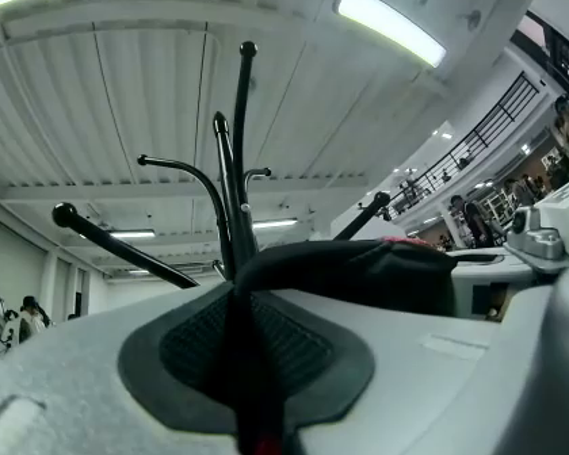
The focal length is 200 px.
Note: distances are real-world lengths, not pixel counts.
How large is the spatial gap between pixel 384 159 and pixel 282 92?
244.6cm

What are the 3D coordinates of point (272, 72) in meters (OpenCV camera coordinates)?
(-0.040, -1.198, 1.317)

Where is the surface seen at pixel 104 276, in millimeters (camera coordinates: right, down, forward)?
(-3802, 1300, 3477)

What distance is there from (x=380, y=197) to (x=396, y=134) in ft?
10.176

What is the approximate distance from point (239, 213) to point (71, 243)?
4297 mm

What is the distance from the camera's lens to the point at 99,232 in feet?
0.418

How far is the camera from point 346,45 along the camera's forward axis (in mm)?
1217

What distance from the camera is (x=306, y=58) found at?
1.288 meters

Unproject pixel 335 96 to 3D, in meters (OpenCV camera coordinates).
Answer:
(0.547, -1.232, 1.752)

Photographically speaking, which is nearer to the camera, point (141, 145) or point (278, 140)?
point (141, 145)

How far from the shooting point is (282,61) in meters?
1.253

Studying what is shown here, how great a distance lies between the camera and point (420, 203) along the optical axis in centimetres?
419.5

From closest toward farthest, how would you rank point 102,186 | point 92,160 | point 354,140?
point 92,160, point 102,186, point 354,140

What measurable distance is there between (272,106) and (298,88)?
28.1 cm

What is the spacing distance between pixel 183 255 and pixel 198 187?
235.2cm

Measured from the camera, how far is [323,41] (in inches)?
44.57

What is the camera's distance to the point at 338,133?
7.582ft

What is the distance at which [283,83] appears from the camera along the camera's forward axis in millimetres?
1448

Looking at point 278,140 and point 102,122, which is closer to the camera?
point 102,122

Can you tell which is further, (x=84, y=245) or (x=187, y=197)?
(x=84, y=245)

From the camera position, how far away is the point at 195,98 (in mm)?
1304

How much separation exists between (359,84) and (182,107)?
1.683 m

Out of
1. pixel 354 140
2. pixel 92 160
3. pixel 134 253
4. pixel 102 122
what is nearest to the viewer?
pixel 134 253
